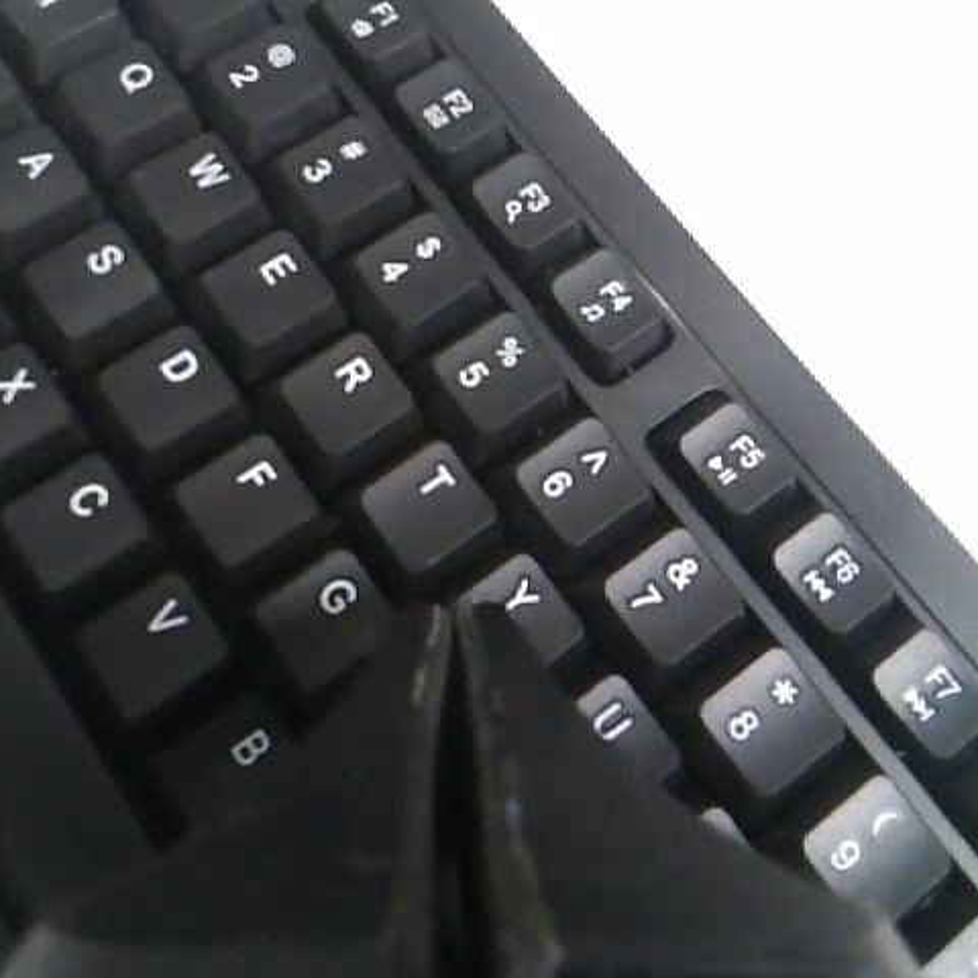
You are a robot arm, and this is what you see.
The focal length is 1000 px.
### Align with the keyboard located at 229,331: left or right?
left

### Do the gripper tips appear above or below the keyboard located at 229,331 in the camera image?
below

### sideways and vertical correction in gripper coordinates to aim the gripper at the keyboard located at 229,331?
left: 30 millimeters, up: 41 millimeters

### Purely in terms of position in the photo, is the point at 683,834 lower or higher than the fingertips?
lower

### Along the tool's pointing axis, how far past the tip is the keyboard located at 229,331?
34 millimeters

